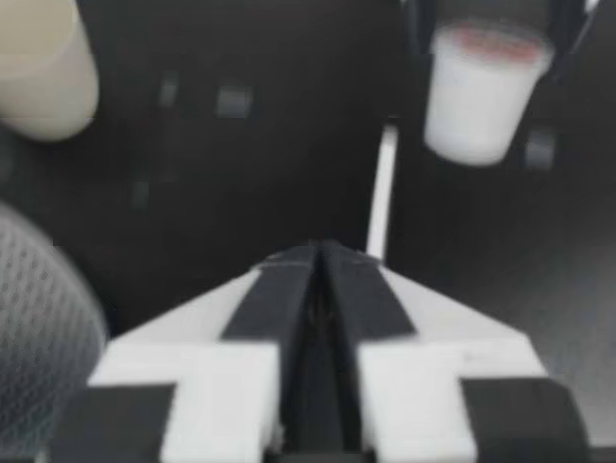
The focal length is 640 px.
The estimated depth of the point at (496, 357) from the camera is 64 mm.
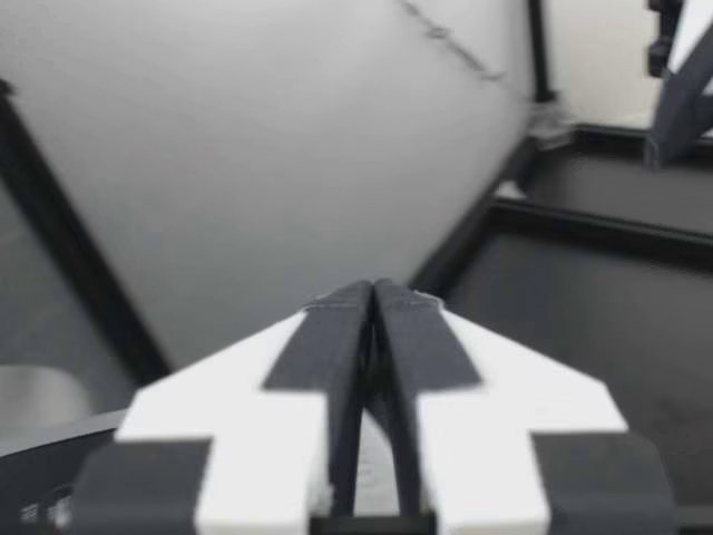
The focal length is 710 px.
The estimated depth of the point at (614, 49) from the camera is 696 mm.
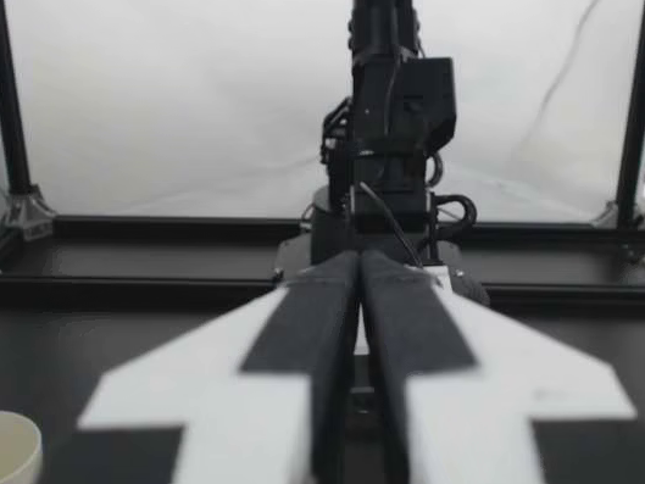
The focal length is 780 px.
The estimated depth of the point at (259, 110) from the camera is 861 mm.
